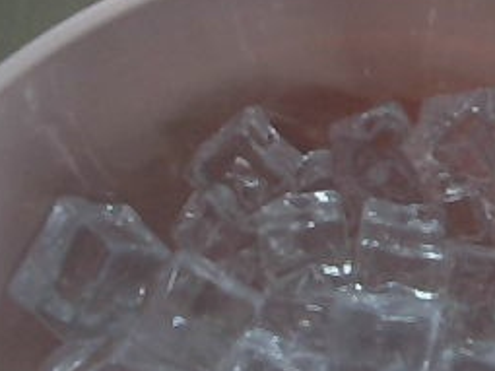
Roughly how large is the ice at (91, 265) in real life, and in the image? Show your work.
Real span ~ 3.1 cm
Edge pixels: (54, 330), (126, 205)
Span in pixels = sqrt((126 - 54)**2 + (330 - 205)**2) = 144 px
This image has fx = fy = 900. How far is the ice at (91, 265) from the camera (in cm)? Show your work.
Depth = focal length * real span / span in pixels = 900 * 3.1 / 144 = 19.4 cm
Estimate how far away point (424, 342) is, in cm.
19.2
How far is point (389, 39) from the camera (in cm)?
17.7
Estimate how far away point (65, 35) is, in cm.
14.6
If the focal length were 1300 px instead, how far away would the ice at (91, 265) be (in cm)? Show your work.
Depth = focal length * real span / span in pixels = 1300 * 3.1 / 144 = 28.0 cm
